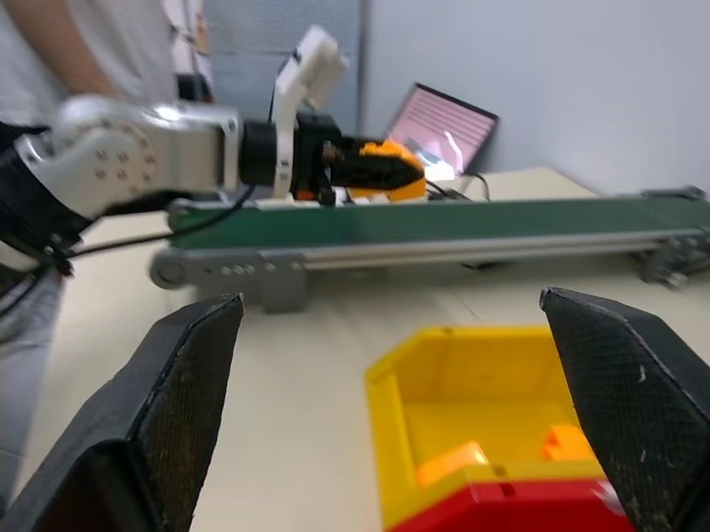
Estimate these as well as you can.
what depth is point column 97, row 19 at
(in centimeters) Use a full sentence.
The z-distance from the camera to point column 97, row 19 is 77.8 centimeters.
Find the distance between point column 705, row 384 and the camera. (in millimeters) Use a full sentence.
Seen from the camera, point column 705, row 384 lies at a depth of 62 millimeters.
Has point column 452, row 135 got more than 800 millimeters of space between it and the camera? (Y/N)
Y
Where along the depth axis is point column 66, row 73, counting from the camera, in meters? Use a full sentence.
Point column 66, row 73 lies at roughly 0.754 meters from the camera.
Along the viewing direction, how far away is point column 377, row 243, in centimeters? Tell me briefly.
The depth of point column 377, row 243 is 42.4 centimeters.
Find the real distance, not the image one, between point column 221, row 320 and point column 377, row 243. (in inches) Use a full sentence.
A straight line from point column 221, row 320 to point column 377, row 243 would be 13.5 inches long.
